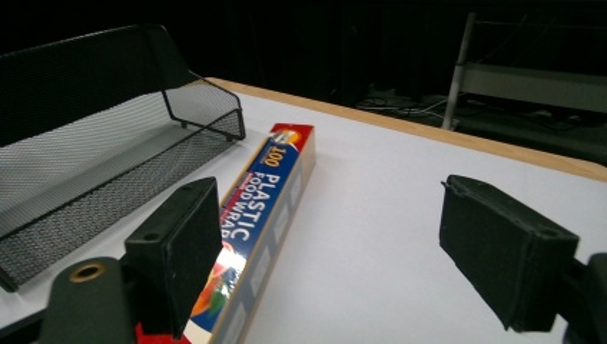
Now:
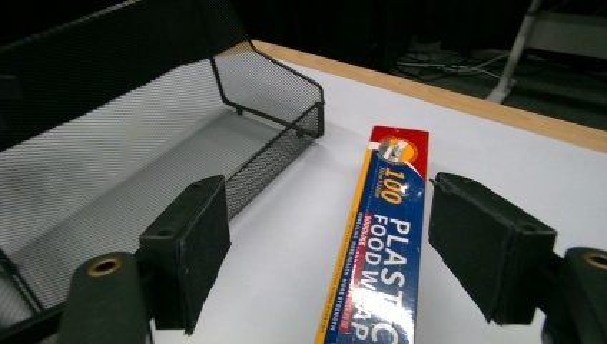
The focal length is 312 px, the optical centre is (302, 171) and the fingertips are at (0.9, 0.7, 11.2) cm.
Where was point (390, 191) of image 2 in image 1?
[272, 159]
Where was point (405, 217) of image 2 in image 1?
[277, 173]
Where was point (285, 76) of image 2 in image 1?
[213, 91]
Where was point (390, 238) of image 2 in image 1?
[262, 185]
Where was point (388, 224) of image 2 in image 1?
[264, 177]
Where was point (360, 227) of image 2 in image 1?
[243, 179]
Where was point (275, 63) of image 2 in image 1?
[211, 84]
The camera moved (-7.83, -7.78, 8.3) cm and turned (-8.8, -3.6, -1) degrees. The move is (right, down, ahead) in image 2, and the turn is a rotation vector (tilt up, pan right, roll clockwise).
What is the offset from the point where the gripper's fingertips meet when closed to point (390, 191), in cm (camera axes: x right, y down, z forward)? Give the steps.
Same point in image 1: (272, 159)
Lens distortion: small
With the camera's turn undone = (272, 159) rotated by (8.8, 3.6, 1) degrees = (292, 110)
Parallax in x = 292 - 390 = -98 px
Pixels from centre = 292 - 302 = -10 px
Depth = (focal length · move right - pixels from centre · move ahead) / parallax = (312 · (-7.83) - (-10) · 8.3) / (-98) = (-2442.96 - (-83)) / (-98) = -2359.96 / (-98) = 24.1 cm
Right of the camera = (x - centre x) · depth / focal length = (390 - 302) · 24.1 / 312 = 6.8 cm
Down from the camera = (y - centre y) · depth / focal length = (191 - 171) · 24.1 / 312 = 1.5 cm
From the fingertips = (right, down, depth) - fingertips = (6.8, 1.5, 24.1) - (0.9, 0.7, 11.2) = (5.9, 0.8, 12.9) cm
Would the fingertips close on that exact spot? no
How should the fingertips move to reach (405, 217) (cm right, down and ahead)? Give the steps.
Same point in image 1: (277, 173)
Lens distortion: small
With the camera's turn undone = (277, 173) rotated by (8.8, 3.6, 1) degrees = (297, 125)
Parallax in x = 297 - 405 = -108 px
Pixels from centre = 297 - 302 = -5 px
Depth = (focal length · move right - pixels from centre · move ahead) / parallax = (312 · (-7.83) - (-5) · 8.3) / (-108) = (-2442.96 - (-41.5)) / (-108) = -2401.46 / (-108) = 22.2 cm
Right of the camera = (x - centre x) · depth / focal length = (405 - 302) · 22.2 / 312 = 7.3 cm
Down from the camera = (y - centre y) · depth / focal length = (217 - 171) · 22.2 / 312 = 3.3 cm
From the fingertips = (right, down, depth) - fingertips = (7.3, 3.3, 22.2) - (0.9, 0.7, 11.2) = (6.4, 2.6, 11.0) cm
Would the fingertips close on that exact spot? no
